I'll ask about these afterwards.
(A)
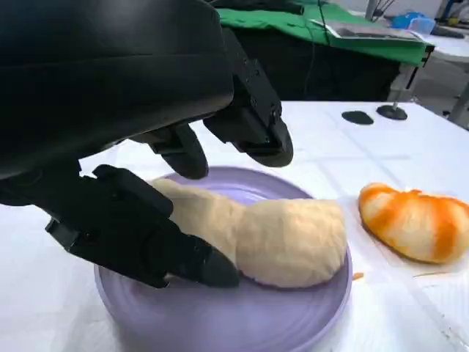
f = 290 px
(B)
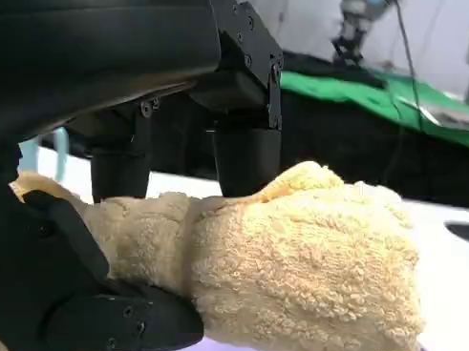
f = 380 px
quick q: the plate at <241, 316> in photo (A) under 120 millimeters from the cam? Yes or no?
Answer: no
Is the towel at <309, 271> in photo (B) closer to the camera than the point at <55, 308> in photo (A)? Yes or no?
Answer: yes
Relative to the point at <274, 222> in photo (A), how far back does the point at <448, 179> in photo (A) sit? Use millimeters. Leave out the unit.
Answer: 173
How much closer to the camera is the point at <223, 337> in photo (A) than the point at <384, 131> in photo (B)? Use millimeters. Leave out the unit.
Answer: 586
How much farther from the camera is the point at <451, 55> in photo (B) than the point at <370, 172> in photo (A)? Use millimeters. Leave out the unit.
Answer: 1300
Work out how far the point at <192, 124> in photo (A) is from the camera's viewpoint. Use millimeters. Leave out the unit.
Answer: 467
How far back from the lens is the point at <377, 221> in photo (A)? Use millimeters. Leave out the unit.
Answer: 276
